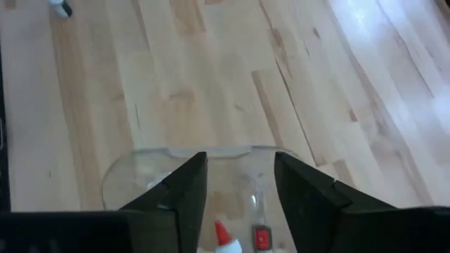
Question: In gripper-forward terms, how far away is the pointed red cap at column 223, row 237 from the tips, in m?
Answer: That'd be 0.090 metres.

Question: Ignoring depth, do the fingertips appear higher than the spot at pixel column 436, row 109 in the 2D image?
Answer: No.

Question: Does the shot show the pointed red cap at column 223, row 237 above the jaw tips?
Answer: No.

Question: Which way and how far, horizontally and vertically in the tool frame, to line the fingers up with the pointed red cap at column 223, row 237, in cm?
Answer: You'd move 1.1 centimetres to the left and 14.3 centimetres down.

